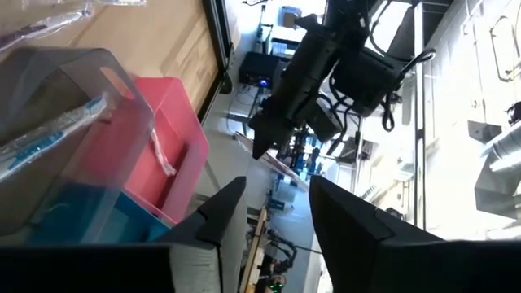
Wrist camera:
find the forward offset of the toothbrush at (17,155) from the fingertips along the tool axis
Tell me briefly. 0.132 m more.
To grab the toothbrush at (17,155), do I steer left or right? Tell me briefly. left
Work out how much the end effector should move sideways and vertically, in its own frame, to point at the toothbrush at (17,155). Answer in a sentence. It's 0.240 m to the left and 0.042 m down in the gripper's frame.
